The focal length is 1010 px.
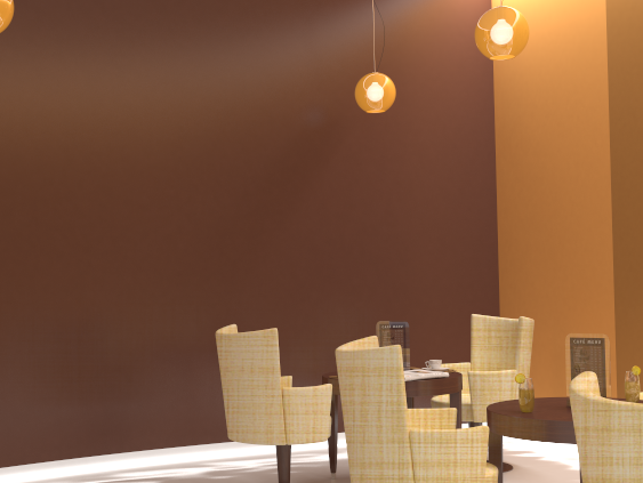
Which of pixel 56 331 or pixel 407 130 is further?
pixel 407 130

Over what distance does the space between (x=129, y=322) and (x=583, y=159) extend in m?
3.40

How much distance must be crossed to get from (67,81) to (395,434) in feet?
12.9

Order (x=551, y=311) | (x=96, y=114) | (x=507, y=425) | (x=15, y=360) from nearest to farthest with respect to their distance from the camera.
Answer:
(x=507, y=425) < (x=15, y=360) < (x=96, y=114) < (x=551, y=311)

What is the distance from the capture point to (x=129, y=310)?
7.07 metres

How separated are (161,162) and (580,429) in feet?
16.8

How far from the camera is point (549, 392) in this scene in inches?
303

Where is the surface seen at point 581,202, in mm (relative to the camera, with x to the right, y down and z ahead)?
(1834, -273, 7295)

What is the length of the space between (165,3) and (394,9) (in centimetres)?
190

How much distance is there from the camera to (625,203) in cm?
684

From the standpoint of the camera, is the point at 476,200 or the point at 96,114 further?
the point at 476,200

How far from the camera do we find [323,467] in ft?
22.7

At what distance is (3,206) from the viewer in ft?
21.5

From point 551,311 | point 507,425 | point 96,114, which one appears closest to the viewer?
point 507,425

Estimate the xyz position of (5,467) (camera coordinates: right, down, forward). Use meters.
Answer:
(-2.10, 1.50, 6.59)

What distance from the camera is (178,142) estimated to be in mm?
7330

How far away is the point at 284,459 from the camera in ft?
19.7

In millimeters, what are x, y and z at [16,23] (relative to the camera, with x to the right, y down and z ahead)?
(-2035, -1457, 6679)

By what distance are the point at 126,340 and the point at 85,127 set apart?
4.98ft

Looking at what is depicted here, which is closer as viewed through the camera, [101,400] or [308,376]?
[101,400]

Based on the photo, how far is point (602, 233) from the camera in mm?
7068

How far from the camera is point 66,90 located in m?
6.88

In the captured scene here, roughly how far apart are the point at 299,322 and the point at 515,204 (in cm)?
197
